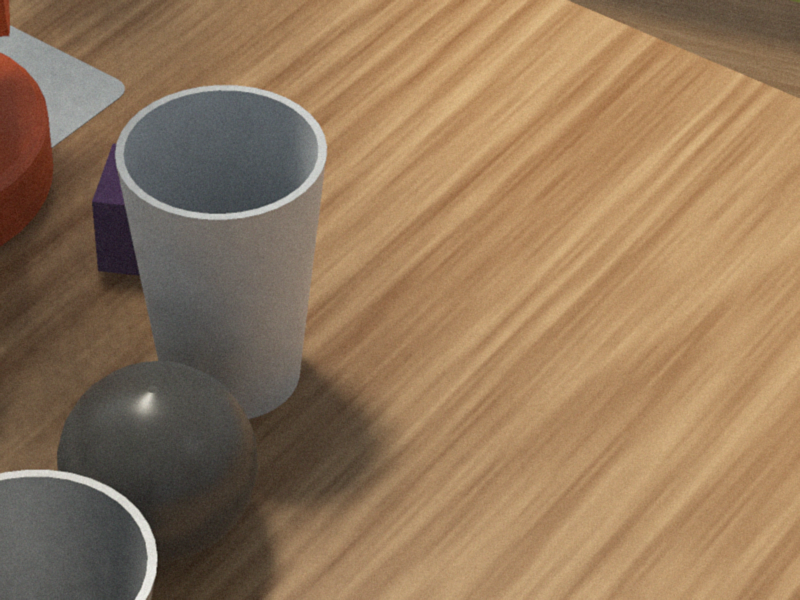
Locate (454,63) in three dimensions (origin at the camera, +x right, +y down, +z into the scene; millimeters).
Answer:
(24, -105, 1233)

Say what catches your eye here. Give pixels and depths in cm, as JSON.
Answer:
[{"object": "ball", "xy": [166, 451], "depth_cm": 96.4}]

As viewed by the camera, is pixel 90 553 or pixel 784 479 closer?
pixel 90 553

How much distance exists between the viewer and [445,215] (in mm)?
1157

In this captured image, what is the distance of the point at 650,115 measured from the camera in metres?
1.207

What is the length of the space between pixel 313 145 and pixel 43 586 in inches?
7.50

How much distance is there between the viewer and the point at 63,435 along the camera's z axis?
3.242 ft

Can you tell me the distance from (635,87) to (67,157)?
25.1 centimetres

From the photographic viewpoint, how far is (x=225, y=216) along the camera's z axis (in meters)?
0.983

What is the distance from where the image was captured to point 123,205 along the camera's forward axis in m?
1.103

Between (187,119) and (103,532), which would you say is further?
(187,119)

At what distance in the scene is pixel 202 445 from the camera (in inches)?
38.16

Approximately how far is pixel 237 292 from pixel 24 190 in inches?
6.21

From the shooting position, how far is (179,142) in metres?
1.044

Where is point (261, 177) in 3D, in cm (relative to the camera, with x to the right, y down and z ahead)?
(-5.3, -4.7, 105.6)

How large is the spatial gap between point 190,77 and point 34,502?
327mm

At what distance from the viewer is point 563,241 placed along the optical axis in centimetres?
114.5

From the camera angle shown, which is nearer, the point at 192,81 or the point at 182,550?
the point at 182,550
